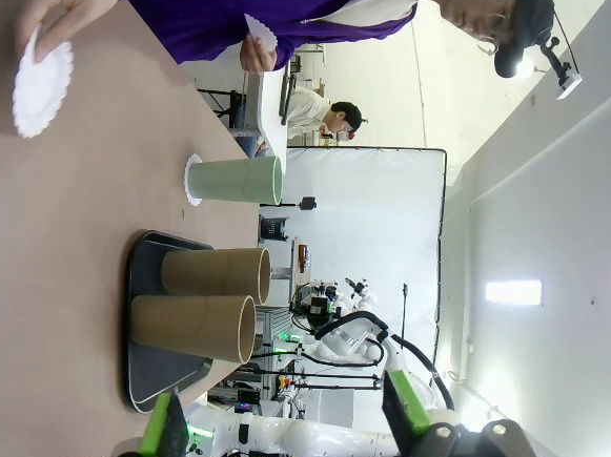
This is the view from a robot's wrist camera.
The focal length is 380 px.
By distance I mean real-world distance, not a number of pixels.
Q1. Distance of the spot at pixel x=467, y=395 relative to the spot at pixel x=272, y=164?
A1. 4.27 m

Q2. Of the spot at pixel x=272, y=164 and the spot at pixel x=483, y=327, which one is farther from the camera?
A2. the spot at pixel x=483, y=327

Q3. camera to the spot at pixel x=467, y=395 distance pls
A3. 3.85 m

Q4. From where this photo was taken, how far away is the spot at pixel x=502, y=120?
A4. 3.88 m

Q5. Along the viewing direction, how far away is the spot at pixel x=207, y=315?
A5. 0.42 m

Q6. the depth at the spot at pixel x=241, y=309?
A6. 0.43 m

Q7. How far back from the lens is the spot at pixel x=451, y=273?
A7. 4.31 m

